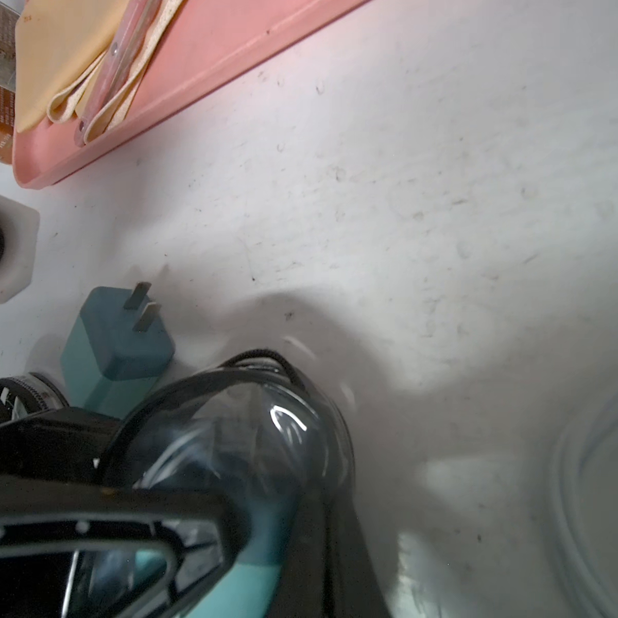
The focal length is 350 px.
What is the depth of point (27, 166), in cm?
25.5
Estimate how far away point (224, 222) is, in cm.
14.9
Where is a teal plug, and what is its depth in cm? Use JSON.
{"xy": [118, 353], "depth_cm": 14.2}
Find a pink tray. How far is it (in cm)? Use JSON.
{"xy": [224, 35], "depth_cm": 15.5}
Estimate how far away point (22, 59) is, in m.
0.243
